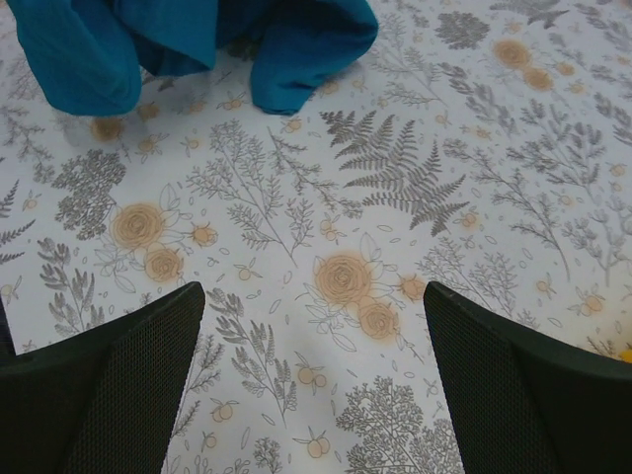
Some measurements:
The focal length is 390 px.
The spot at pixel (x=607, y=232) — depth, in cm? The depth is 33.4 centimeters.
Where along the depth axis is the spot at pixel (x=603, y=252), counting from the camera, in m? The depth is 0.326 meters.
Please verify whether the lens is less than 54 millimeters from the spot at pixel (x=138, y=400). no
